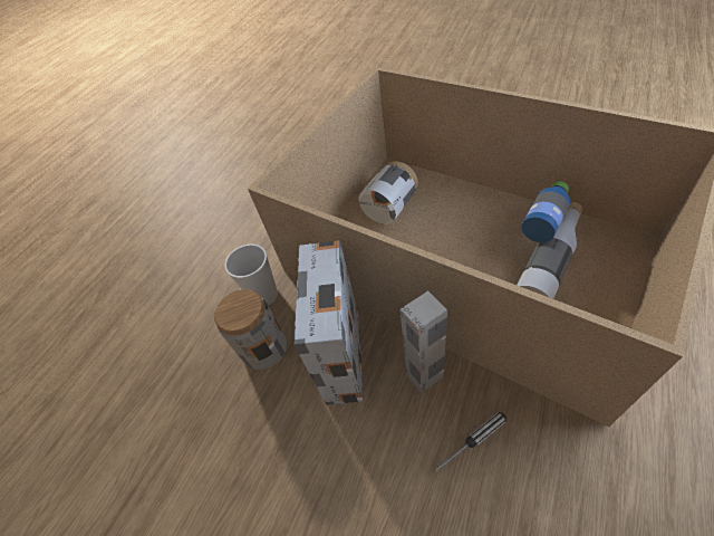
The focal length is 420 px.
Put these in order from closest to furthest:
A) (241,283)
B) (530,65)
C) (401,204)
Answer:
(241,283)
(401,204)
(530,65)

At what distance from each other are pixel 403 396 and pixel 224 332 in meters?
0.290

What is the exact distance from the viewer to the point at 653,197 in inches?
28.46

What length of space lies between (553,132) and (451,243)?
264 millimetres

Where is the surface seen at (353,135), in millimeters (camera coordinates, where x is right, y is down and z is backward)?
(-8, -270, -856)

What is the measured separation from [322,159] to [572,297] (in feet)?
1.674

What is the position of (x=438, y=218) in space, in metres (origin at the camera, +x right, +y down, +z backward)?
(0.170, -0.103, -0.871)

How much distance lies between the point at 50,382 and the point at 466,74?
1.239 m

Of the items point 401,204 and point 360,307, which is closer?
point 360,307

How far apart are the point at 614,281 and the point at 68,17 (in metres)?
2.534

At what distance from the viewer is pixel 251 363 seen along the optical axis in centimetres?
69.1

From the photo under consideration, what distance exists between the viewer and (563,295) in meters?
0.721

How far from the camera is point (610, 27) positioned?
1257mm

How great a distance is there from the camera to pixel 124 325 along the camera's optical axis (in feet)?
2.672

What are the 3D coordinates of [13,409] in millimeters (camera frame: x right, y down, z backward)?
(-600, 247, -734)

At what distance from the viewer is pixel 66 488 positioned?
63.8 cm

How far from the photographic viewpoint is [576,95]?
1072 millimetres

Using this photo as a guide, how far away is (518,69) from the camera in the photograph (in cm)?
118.3

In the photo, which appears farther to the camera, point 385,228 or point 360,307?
point 385,228

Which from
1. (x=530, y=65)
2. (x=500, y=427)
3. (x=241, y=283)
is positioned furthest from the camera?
(x=530, y=65)

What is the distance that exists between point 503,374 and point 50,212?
1.134m

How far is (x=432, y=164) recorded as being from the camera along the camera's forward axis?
3.118 ft
